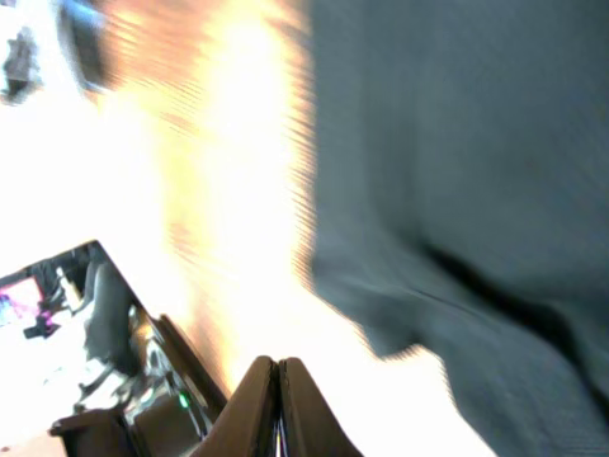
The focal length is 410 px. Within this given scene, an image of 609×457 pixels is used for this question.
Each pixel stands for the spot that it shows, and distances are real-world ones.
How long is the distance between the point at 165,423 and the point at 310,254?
0.313 m

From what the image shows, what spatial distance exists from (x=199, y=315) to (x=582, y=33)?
0.364m

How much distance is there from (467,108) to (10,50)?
0.402m

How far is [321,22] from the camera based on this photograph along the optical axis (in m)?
0.149

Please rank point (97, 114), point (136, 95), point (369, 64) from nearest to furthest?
point (369, 64) → point (136, 95) → point (97, 114)

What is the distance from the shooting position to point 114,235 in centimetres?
60.8

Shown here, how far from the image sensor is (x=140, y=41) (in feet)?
0.938

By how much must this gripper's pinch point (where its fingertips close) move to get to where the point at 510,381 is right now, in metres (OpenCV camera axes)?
(0.074, 0.015, 0.044)

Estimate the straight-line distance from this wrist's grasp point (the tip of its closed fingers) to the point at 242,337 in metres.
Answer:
0.232

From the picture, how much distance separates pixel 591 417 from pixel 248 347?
23.6cm

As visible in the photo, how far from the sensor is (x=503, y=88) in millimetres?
110

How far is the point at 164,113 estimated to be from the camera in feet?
0.967

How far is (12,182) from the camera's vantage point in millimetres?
771

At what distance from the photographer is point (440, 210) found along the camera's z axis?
0.450 feet

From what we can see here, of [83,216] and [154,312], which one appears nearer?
[154,312]

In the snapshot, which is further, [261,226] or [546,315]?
[261,226]

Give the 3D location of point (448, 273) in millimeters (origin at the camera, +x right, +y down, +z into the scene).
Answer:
(49, 15, 144)

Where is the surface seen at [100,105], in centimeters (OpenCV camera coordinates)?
(-21.9, -13.2, 42.6)

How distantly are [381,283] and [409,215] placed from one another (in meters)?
0.036

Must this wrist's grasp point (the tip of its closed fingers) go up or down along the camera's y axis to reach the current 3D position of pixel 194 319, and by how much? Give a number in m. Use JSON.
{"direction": "down", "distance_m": 0.057}

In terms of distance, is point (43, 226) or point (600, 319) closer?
point (600, 319)

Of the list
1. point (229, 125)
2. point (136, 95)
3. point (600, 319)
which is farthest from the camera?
point (136, 95)

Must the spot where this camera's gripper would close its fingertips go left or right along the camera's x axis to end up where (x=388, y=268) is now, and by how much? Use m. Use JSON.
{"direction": "right", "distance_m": 0.040}

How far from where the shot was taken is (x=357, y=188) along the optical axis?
0.164m

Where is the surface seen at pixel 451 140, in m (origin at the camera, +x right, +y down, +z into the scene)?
(0.044, -0.026, 0.126)

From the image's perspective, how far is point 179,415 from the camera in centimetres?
42.1
